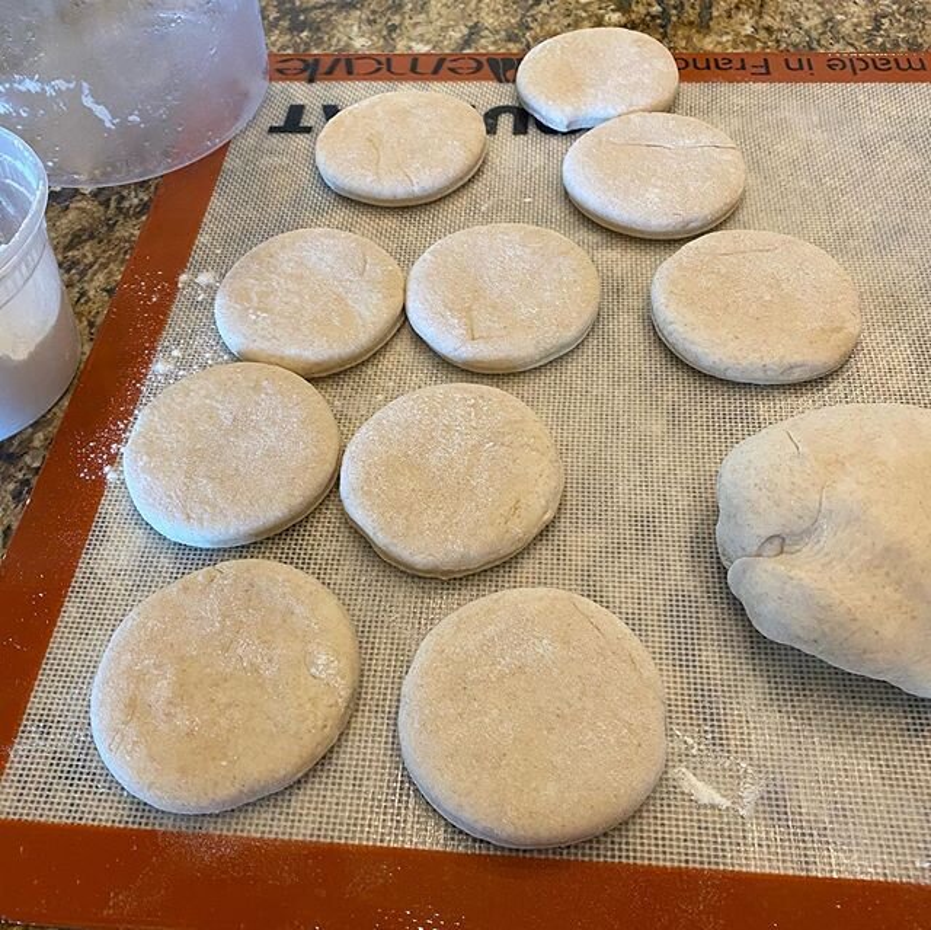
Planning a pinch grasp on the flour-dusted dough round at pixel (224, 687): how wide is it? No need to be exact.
Around 8 cm
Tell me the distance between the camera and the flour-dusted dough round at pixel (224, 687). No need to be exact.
Around 40 cm
